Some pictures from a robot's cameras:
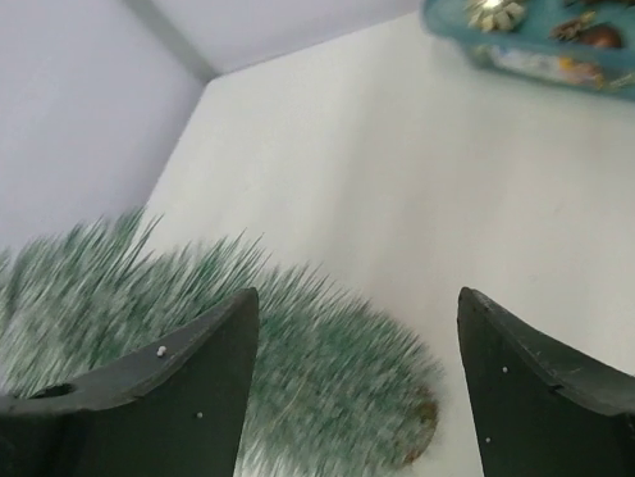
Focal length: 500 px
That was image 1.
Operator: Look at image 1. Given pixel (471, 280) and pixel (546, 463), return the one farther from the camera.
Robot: pixel (471, 280)
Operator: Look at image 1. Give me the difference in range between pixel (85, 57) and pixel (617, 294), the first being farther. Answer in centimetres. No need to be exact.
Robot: roughly 50 cm
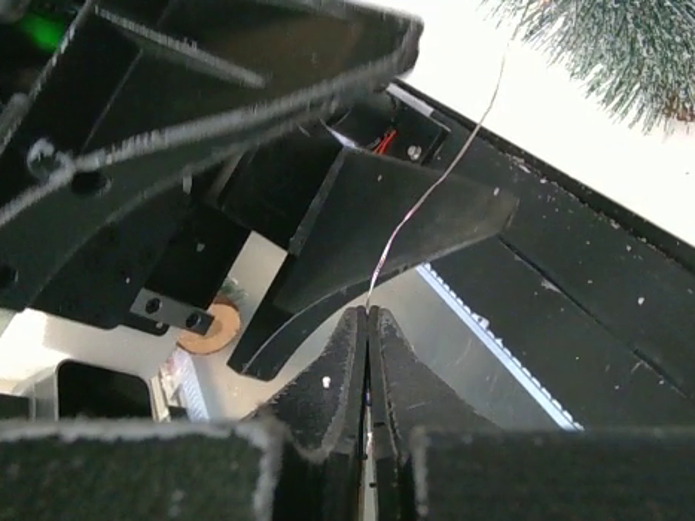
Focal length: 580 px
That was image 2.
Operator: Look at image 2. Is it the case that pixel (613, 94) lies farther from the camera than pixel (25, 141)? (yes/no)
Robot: yes
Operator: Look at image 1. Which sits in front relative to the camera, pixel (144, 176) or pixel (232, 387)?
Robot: pixel (232, 387)
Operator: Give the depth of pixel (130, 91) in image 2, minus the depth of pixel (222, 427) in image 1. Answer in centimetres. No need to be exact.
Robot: 3 cm
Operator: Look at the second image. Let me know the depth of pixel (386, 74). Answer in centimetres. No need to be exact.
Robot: roughly 13 cm
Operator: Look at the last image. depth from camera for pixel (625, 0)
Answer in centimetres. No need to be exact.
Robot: roughly 27 cm
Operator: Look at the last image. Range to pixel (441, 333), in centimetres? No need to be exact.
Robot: roughly 49 cm
